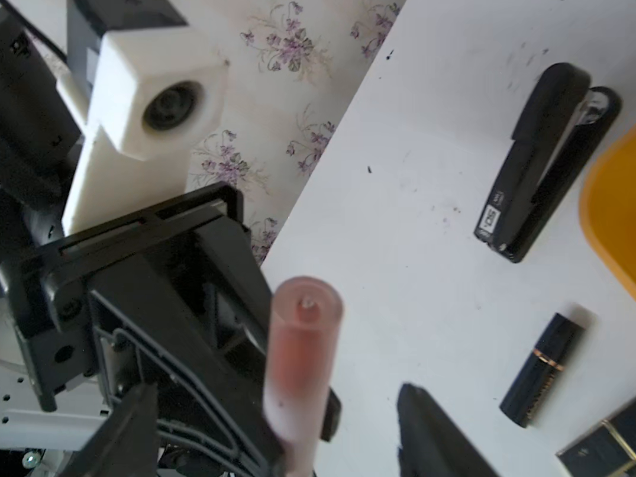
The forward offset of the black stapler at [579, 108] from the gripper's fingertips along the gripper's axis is 24.6 cm.
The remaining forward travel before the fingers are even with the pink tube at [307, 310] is 1.2 cm.
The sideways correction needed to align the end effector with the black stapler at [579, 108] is 24.3 cm right.
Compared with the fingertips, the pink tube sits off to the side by 0.9 cm right.
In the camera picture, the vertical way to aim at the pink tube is up.
